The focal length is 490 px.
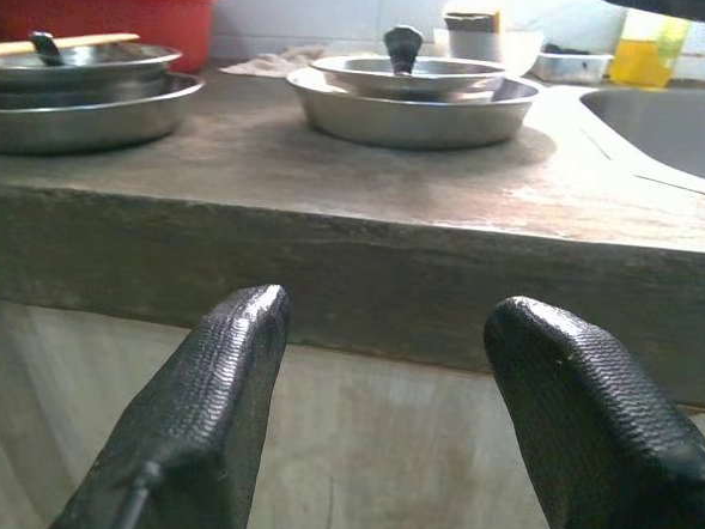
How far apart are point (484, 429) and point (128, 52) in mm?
380

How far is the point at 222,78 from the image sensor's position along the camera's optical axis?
0.591 m

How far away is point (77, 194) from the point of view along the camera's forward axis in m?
0.246

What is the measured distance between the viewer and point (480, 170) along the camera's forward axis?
28.5 cm

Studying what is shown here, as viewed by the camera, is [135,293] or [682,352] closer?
[682,352]

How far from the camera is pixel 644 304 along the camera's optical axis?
208 millimetres

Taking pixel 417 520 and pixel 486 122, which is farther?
pixel 417 520

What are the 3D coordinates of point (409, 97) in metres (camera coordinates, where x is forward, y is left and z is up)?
(0.300, -0.035, 0.103)

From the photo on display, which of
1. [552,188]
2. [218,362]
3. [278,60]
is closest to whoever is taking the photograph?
[218,362]

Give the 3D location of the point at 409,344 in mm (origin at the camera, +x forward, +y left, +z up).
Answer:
(244, -29, -40)

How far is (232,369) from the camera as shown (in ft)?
0.222

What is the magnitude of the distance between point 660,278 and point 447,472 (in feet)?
0.618

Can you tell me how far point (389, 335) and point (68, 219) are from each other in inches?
6.96

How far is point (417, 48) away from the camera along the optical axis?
26.5 centimetres

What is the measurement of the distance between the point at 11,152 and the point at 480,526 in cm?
39.0

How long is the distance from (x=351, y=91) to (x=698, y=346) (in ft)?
0.770

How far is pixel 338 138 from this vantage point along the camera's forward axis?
34.2 centimetres

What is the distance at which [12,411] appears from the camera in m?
0.367

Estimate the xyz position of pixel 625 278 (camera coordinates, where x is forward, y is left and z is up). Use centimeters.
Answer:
(20.4, -11.5, -0.6)

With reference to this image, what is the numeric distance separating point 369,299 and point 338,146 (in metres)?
0.131

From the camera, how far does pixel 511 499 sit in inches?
12.57

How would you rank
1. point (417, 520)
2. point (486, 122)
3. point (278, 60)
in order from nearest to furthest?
point (486, 122), point (417, 520), point (278, 60)

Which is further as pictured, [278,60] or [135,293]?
[278,60]
